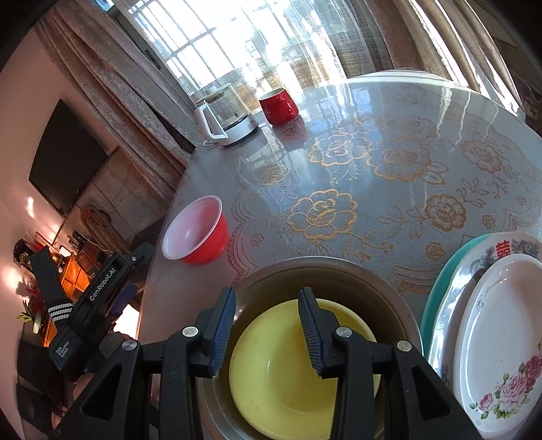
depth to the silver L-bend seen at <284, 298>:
not in view
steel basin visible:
yes
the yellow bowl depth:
15.2 centimetres
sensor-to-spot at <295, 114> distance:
47.4 centimetres
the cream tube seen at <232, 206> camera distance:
cream tube not visible
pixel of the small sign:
small sign not visible
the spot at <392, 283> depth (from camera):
16.7 centimetres
